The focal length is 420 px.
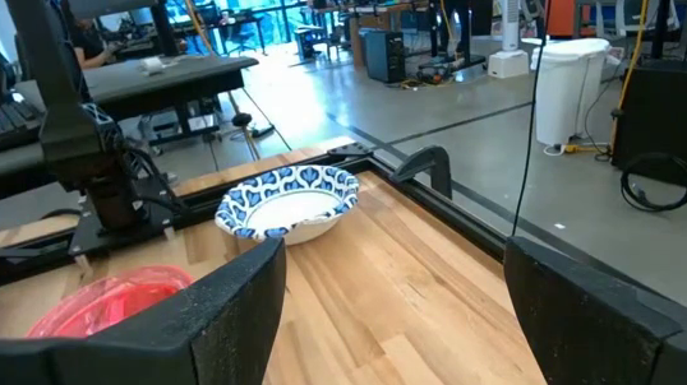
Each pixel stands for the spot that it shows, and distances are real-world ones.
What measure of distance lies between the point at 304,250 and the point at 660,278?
5.169 ft

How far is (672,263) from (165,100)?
1.821 meters

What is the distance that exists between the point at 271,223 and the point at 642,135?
2162mm

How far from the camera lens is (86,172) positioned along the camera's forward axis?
1.640 ft

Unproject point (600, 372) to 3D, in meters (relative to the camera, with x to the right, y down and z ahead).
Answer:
(0.045, 0.032, 0.071)

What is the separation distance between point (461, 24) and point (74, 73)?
15.171 ft

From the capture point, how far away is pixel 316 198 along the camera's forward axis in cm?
58.2

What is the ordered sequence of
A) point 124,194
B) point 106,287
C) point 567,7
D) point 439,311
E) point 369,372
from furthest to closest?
1. point 567,7
2. point 124,194
3. point 106,287
4. point 439,311
5. point 369,372

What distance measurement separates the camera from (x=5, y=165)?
29.88 inches

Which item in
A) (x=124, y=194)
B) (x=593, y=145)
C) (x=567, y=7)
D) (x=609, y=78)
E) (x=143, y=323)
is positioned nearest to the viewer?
(x=143, y=323)

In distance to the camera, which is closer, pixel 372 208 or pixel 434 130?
pixel 372 208

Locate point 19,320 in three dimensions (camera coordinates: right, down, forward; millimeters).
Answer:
(-343, 136, 455)

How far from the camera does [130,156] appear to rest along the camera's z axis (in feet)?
1.803

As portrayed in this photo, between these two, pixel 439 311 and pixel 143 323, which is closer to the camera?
pixel 143 323

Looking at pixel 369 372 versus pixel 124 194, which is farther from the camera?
pixel 124 194

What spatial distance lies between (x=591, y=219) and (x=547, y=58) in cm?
109.7

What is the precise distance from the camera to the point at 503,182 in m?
2.269

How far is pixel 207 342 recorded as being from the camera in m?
0.063

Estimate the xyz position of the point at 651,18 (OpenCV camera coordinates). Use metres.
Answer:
(2.244, -1.267, 2.855)

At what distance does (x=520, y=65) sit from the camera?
415.6 cm

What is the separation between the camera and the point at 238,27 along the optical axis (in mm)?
4885

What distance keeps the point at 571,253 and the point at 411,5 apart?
146.74 inches

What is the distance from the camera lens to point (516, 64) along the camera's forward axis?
414.1cm
